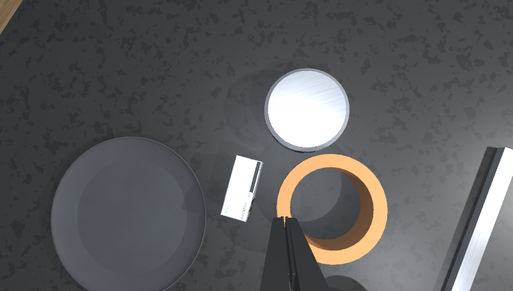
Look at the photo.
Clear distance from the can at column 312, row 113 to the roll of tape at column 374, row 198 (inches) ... 0.2
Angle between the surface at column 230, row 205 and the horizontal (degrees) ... 0
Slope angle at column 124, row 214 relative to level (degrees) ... 0
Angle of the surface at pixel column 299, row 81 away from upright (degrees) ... 90
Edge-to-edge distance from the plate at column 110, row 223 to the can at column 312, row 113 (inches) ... 3.6
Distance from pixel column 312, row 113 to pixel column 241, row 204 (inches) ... 4.5
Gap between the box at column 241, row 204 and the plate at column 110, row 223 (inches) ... 0.8
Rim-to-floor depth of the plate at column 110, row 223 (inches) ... 0.4
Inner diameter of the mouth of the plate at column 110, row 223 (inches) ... 6.8
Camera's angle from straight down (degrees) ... 7
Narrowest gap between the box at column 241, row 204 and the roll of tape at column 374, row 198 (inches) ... 0.9
